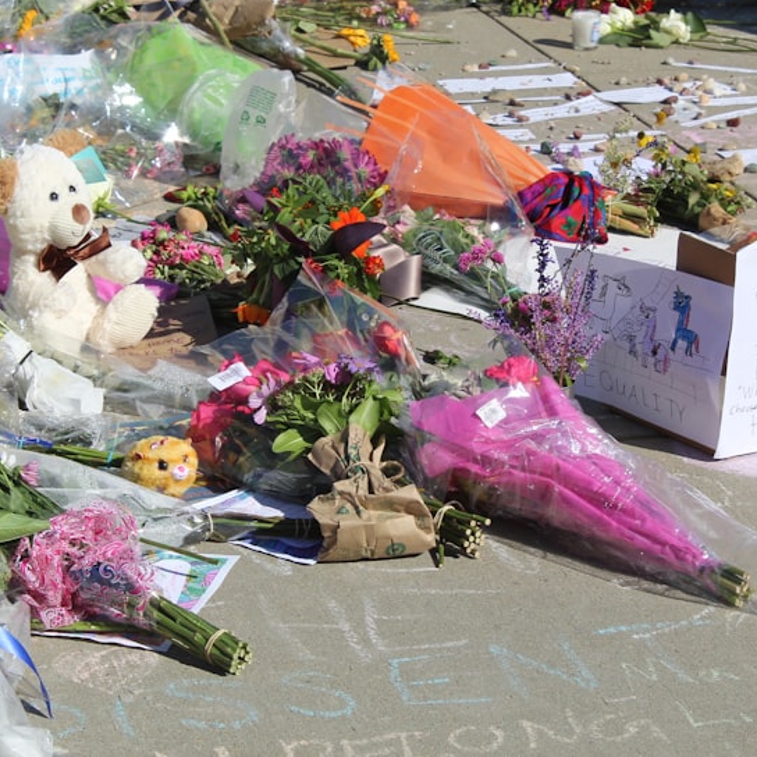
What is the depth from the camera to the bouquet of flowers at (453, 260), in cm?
412.9
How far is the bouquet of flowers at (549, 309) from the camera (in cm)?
332.2
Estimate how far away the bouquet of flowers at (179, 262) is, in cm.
415.6
